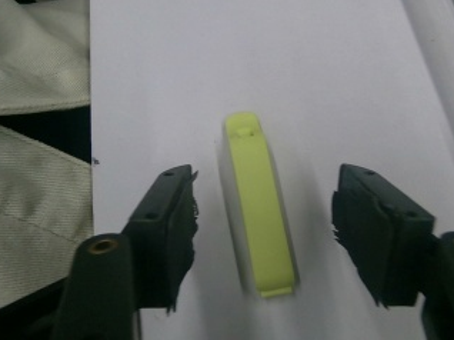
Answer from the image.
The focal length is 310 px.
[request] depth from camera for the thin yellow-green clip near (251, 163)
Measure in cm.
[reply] I'd estimate 11 cm.
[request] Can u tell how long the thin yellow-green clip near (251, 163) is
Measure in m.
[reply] My estimate is 0.07 m.
